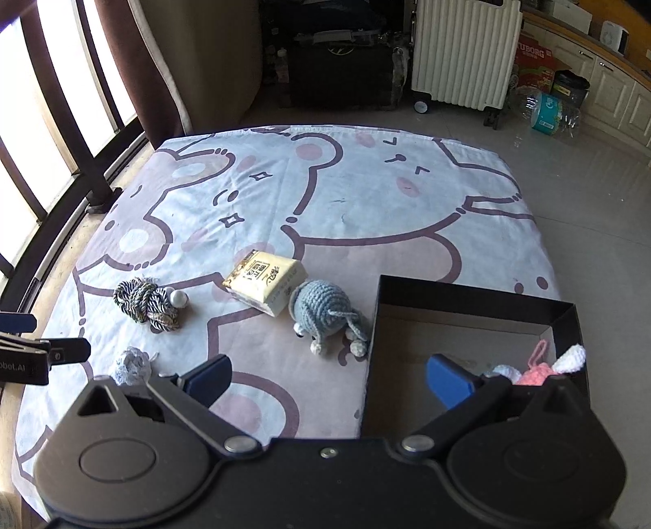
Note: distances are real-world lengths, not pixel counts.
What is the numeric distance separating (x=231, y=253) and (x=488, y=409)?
12.91 inches

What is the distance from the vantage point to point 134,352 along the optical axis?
0.239 m

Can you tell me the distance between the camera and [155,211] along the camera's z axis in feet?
1.331

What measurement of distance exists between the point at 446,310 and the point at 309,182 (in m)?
0.267

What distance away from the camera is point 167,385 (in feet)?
0.249

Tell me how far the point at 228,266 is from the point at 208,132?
0.490 meters

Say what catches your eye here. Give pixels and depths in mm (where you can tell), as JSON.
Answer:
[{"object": "red cardboard box", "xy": [533, 56]}, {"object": "white radiator", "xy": [464, 53], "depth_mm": 695}, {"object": "shiny grey floor", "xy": [589, 195]}, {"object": "squashed plastic bottle", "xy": [547, 108], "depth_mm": 788}, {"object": "brown curtain", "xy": [134, 68], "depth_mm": 384}]

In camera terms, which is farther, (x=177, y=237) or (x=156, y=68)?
(x=156, y=68)

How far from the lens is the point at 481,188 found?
40.8 cm

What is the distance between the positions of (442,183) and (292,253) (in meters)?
0.249

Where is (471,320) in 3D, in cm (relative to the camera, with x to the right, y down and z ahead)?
(13.3, 3.6, 26.7)

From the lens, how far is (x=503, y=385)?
0.076 meters

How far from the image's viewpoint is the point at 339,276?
1.053 feet

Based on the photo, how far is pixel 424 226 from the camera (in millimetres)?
361

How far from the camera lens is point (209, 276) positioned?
32.7 centimetres

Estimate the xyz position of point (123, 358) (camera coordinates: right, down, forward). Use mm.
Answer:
(-199, 72, 232)

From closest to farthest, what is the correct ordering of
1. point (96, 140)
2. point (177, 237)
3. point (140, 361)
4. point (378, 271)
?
point (140, 361) → point (378, 271) → point (177, 237) → point (96, 140)

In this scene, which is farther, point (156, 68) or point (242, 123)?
point (242, 123)
